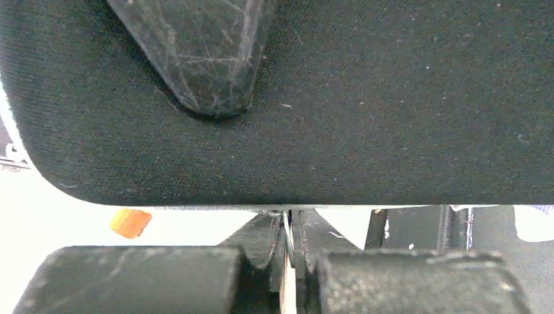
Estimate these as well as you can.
Question: hey which is further back, point <254, 4> or point <303, 213>
Answer: point <303, 213>

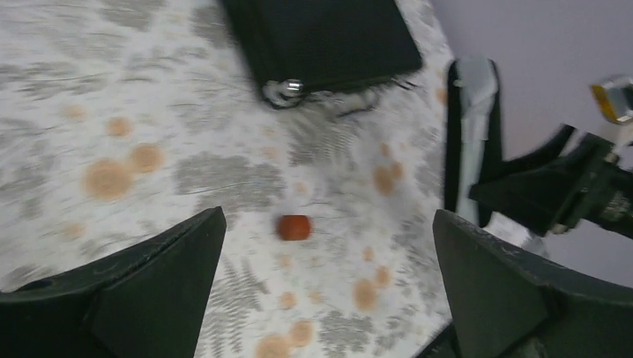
Question: hey which is further back, point <164, 82> or point <623, 178>
Answer: point <164, 82>

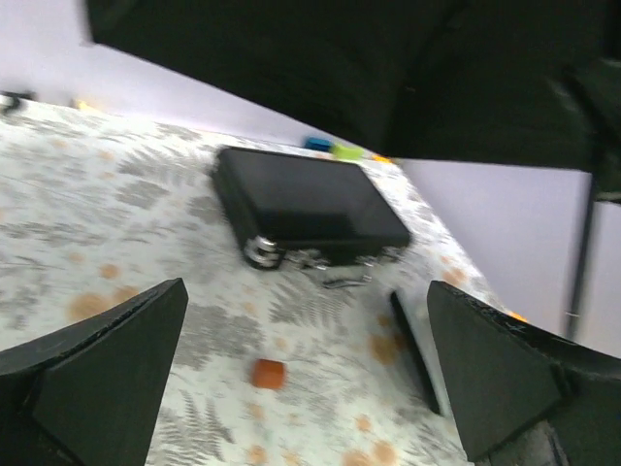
Question: hey which is further back, point <530, 313> or point <367, 329>
Answer: point <530, 313>

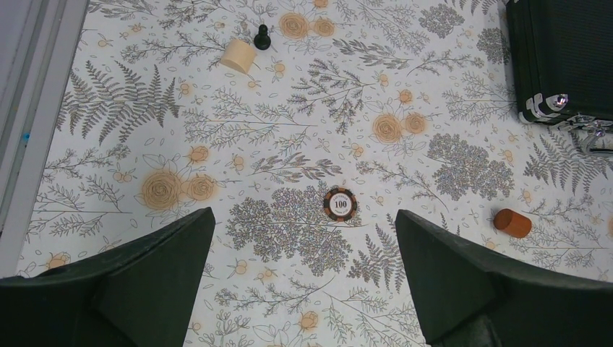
Question: hey which is further back, point <445, 293> or point <50, 90>
Answer: point <50, 90>

